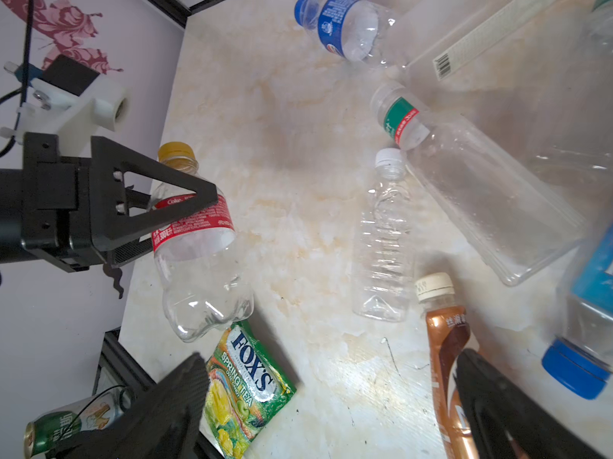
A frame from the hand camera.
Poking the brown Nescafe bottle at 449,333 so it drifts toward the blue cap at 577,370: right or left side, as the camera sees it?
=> left
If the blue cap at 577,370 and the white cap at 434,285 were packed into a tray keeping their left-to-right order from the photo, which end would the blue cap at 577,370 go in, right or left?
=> right
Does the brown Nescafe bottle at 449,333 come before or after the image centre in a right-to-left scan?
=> before
